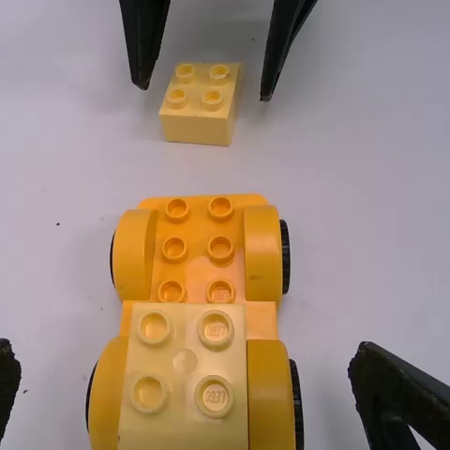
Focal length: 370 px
Input: Quick one: gripper-relative move to the yellow studded block at column 201, row 105, all three components, in m? Leave out the unit. Count right and up and forward as positive.
Output: (0.009, 0.050, 0.102)
